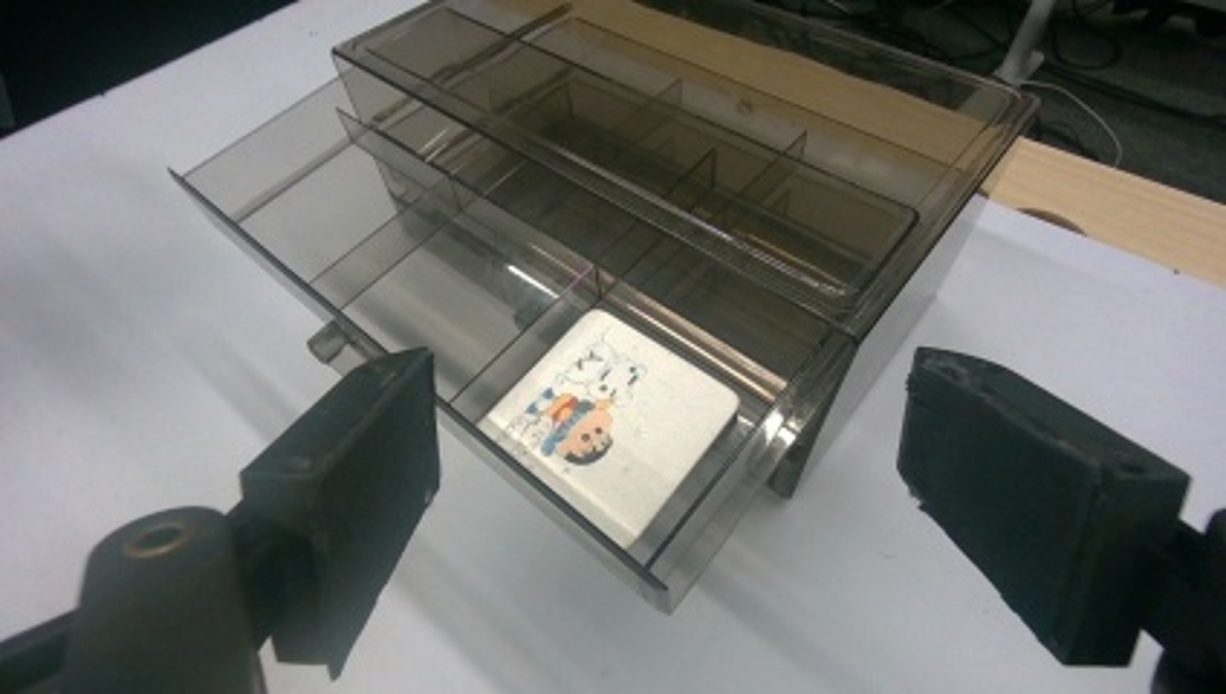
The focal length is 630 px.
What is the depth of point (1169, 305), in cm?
27.8
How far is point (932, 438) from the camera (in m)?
0.09
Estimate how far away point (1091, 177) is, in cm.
36.3
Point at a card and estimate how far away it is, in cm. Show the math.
Location: (611, 420)
Opposite edges: (545, 359), (685, 475)
Apparent size = √((685 − 545)² + (475 − 359)²) = 182 px
Real size ≈ 5.5 cm
Depth = focal length × real size / apparent size = 630 × 5.5 / 182 = 19.0 cm
